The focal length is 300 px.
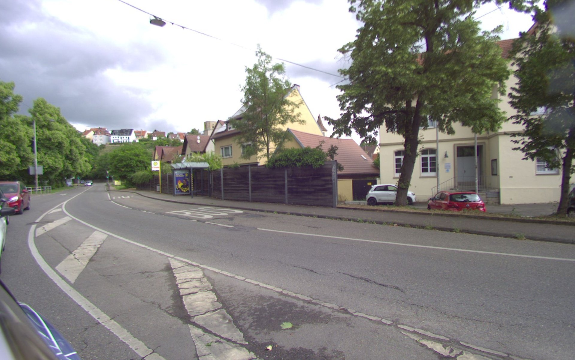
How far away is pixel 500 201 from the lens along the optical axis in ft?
64.9

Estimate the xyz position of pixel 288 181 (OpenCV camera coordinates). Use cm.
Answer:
(28, 12, 1529)

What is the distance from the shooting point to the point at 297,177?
1482cm

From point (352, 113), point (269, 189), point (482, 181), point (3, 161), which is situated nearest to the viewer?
point (352, 113)

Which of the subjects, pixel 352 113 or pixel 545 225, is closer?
pixel 545 225

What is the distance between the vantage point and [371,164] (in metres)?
36.7

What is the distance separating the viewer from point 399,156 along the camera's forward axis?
80.4 feet

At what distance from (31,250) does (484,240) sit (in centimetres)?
1047

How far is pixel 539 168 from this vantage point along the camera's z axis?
62.7 ft

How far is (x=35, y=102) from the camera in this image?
164ft

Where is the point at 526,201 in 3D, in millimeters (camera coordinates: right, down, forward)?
(15543, 1379, 19057)

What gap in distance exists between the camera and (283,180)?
15.5m

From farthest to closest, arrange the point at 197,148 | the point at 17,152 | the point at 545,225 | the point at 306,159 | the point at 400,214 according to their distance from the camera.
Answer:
the point at 197,148
the point at 17,152
the point at 306,159
the point at 400,214
the point at 545,225

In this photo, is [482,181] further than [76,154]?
No

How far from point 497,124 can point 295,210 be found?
366 inches

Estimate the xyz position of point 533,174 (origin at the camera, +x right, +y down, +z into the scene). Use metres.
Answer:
(15.91, -0.28, 18.98)

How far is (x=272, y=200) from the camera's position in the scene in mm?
16185

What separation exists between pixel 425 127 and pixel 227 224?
39.6ft

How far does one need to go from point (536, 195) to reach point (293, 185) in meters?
16.0

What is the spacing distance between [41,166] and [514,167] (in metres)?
59.7

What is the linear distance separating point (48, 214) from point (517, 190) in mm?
27196

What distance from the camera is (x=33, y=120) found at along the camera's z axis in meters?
49.4
